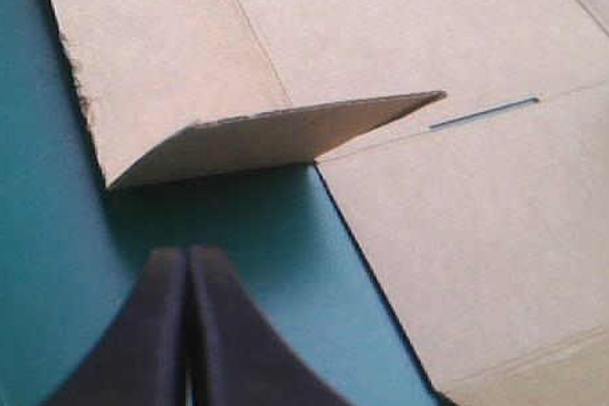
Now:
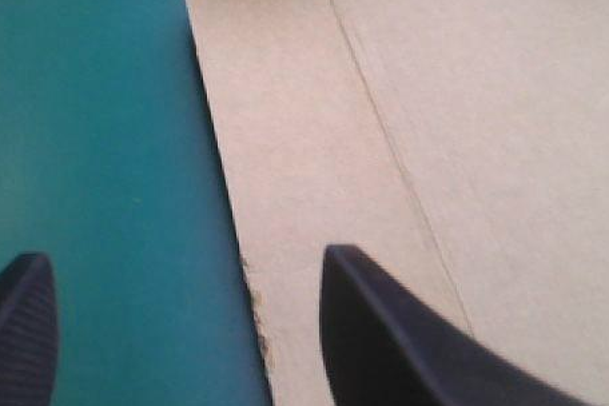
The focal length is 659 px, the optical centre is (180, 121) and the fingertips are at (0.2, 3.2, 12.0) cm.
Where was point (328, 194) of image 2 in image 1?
out of view
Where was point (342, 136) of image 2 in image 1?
out of view
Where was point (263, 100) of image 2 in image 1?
out of view
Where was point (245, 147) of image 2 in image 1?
out of view
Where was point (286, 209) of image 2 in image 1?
out of view
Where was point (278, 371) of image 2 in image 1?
[100, 125]
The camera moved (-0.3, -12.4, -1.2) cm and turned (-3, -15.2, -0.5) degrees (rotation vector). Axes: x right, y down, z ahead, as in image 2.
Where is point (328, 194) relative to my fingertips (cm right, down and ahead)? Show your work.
Same point in image 1: out of view, so can't triangulate
Depth ≈ 33.4 cm
Right of the camera = (x − centre x) × depth / focal length = (328 − 180) × 33.4 / 659 = 7.5 cm
Down from the camera = (y − centre y) × depth / focal length = (194 − 121) × 33.4 / 659 = 3.7 cm
From the fingertips = (right, down, depth) − fingertips = (7.5, 3.7, 33.4) − (0.2, 3.2, 12.0) = (7.3, 0.5, 21.4) cm
Between the fingers? no
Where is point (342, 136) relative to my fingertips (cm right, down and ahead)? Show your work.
Same point in image 1: out of view, so can't triangulate
Depth ≈ 35.1 cm
Right of the camera = (x − centre x) × depth / focal length = (342 − 180) × 35.1 / 659 = 8.6 cm
Down from the camera = (y − centre y) × depth / focal length = (136 − 121) × 35.1 / 659 = 0.8 cm
From the fingertips = (right, down, depth) − fingertips = (8.6, 0.8, 35.1) − (0.2, 3.2, 12.0) = (8.4, -2.4, 23.1) cm
Between the fingers? no
